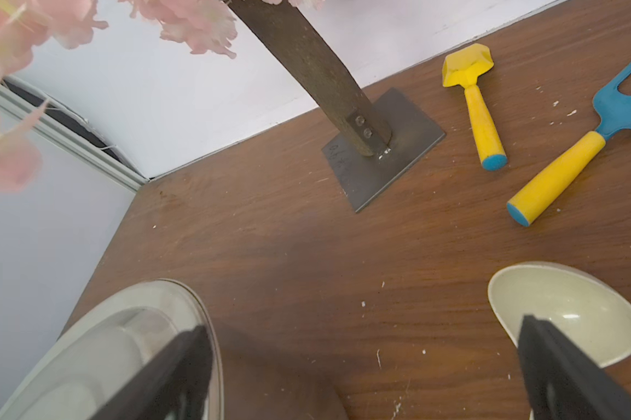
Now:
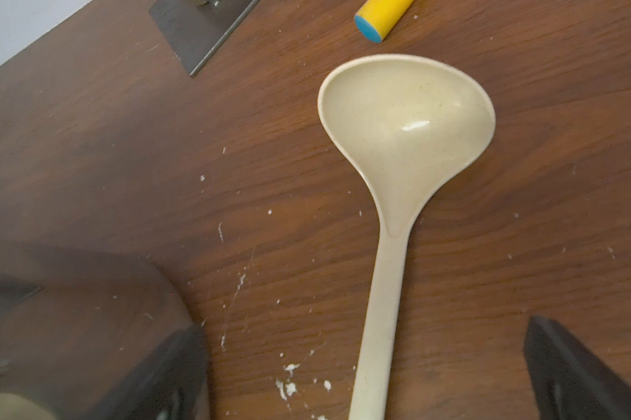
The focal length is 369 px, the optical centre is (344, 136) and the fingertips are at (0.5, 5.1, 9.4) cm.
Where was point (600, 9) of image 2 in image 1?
out of view
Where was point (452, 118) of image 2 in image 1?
[601, 319]
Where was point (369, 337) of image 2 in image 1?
out of view
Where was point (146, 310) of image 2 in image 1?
[308, 411]
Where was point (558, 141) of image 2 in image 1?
out of view
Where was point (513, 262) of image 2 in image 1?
out of view
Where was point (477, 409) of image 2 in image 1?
out of view
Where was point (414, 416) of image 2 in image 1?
out of view
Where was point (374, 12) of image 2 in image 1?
[523, 203]
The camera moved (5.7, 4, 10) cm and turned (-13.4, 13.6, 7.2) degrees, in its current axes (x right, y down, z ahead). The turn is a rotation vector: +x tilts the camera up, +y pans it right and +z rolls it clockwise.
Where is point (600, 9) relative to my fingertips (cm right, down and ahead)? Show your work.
Same point in image 1: out of view, so can't triangulate
Estimated depth ≈ 20.3 cm
Right of the camera ≈ 14.1 cm
Down from the camera ≈ -6.5 cm
Offset = (right, down, depth) − fingertips = (14.1, -6.5, 20.3) − (0.5, 5.1, 9.4) = (13.6, -11.6, 10.9) cm
Between the fingers? no
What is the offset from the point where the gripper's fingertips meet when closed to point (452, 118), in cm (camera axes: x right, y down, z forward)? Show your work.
Same point in image 1: (601, 319)
Lens distortion: small, but non-square pixels can throw off triangulation
Estimated depth ≈ 20.4 cm
Right of the camera = (x − centre x) × depth ÷ focal length = (452 − 344) × 20.4 ÷ 369 = 6.0 cm
Down from the camera = (y − centre y) × depth ÷ focal length = (118 − 136) × 20.4 ÷ 369 = -1.0 cm
Offset = (right, down, depth) − fingertips = (6.0, -1.0, 20.4) − (0.5, 5.1, 9.4) = (5.5, -6.1, 11.0) cm
Between the fingers? no
